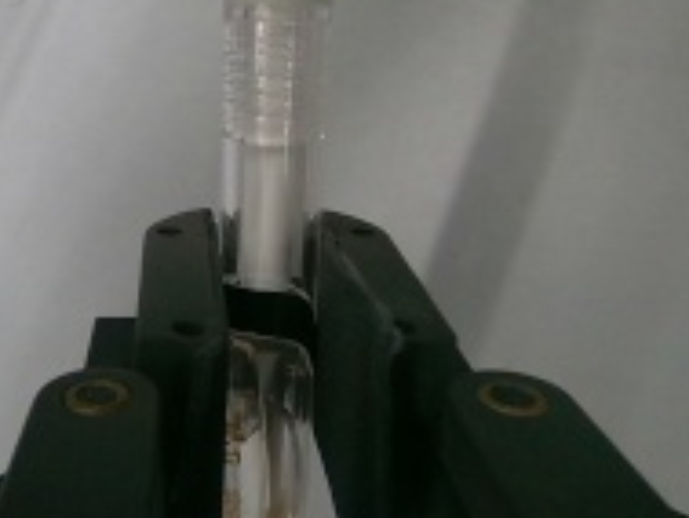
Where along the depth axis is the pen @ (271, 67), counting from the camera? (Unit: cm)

about 9.8 cm

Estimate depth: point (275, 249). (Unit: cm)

about 10.1 cm

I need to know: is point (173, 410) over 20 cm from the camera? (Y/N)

N

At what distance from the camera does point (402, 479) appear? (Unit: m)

about 0.083 m

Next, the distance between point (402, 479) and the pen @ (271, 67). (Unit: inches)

about 2.0 in

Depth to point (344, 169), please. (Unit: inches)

about 5.8 in

